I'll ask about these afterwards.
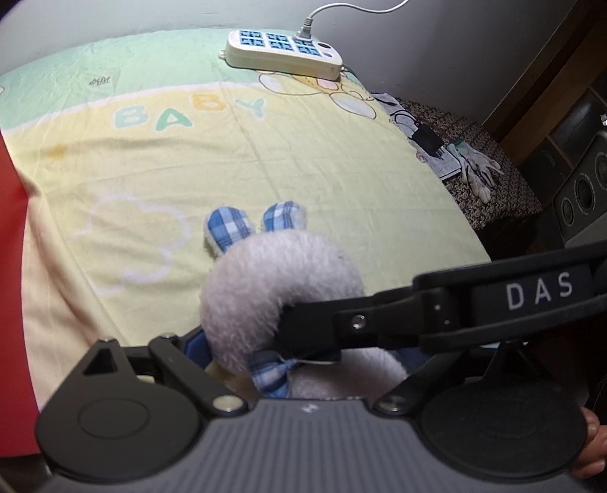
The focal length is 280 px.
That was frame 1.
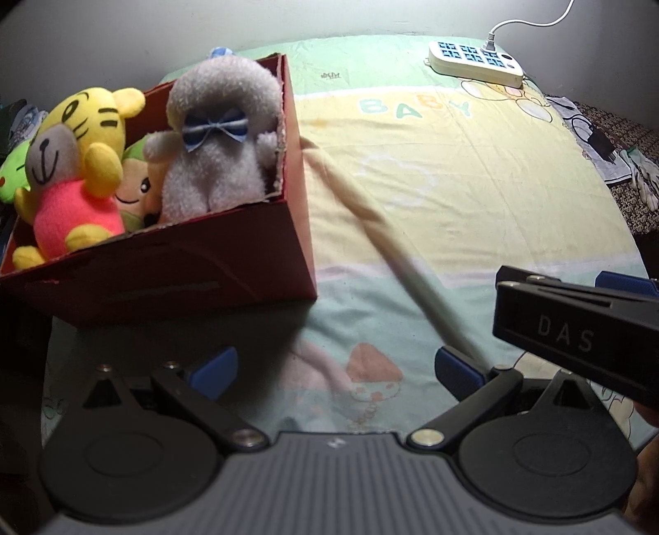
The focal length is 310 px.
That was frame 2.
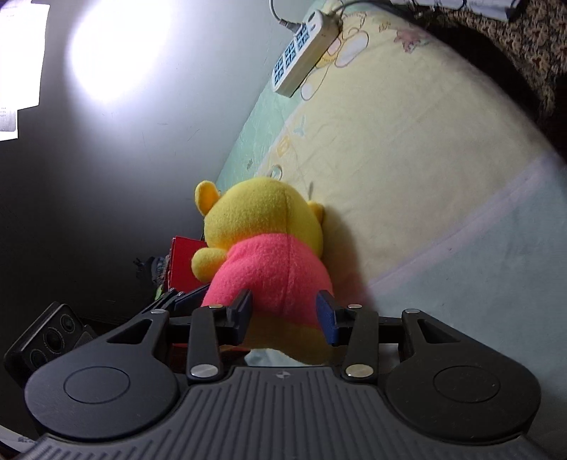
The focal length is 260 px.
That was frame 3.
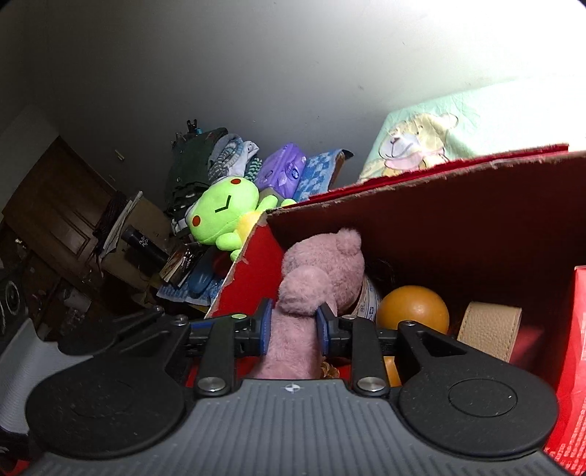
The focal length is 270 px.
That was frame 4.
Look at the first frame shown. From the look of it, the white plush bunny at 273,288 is four inches from the camera.
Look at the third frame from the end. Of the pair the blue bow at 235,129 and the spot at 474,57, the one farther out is the spot at 474,57.
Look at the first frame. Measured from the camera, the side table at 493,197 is twenty-four inches away.
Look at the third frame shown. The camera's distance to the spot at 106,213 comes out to thirty-five inches.
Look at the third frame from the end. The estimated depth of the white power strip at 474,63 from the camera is fifteen inches.
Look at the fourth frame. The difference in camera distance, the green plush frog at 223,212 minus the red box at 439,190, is eleven inches.
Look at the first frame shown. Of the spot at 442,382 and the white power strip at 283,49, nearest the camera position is the spot at 442,382.
